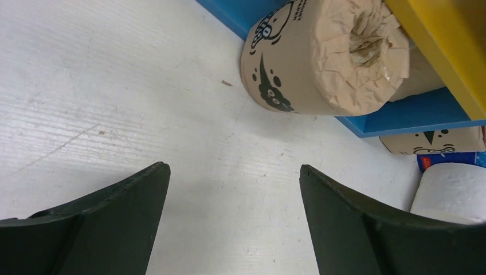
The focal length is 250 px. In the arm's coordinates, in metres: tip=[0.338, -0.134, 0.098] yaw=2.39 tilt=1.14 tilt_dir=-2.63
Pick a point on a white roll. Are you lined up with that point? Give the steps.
White roll: at (449, 200)
Going straight down, the gripper lands at: (183, 172)
Error right in the picture ~ 0.380 m
Error up in the picture ~ -0.033 m
Picture right, in the arm's axes = (cos(yaw), sin(yaw)) = (cos(2.39), sin(2.39)) = (-0.731, 0.683)
Picture up, in the arm's axes = (-sin(yaw), cos(yaw)) = (-0.683, -0.731)
Move = error right * picture right + error up * picture up = 0.380 * (-0.731, 0.683) + (-0.033) * (-0.683, -0.731) = (-0.255, 0.284) m
New position = tip + move = (0.338, -0.134) + (-0.255, 0.284) = (0.083, 0.150) m
Distance to move = sqrt((-0.255)**2 + 0.284**2) = 0.382 m
Lined up (within 0.02 m)? 0.382 >= 0.02, so no
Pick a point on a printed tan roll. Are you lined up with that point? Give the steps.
Printed tan roll: at (324, 57)
Going straight down, the gripper lands at: (183, 172)
Error right in the picture ~ 0.051 m
Error up in the picture ~ 0.074 m
Picture right, in the arm's axes = (cos(yaw), sin(yaw)) = (cos(2.39), sin(2.39)) = (-0.731, 0.683)
Picture up, in the arm's axes = (-sin(yaw), cos(yaw)) = (-0.683, -0.731)
Move = error right * picture right + error up * picture up = 0.051 * (-0.731, 0.683) + 0.074 * (-0.683, -0.731) = (-0.088, -0.019) m
New position = tip + move = (0.338, -0.134) + (-0.088, -0.019) = (0.250, -0.153) m
Distance to move = sqrt((-0.088)**2 + (-0.019)**2) = 0.090 m
Lined up (within 0.02 m)? 0.090 >= 0.02, so no
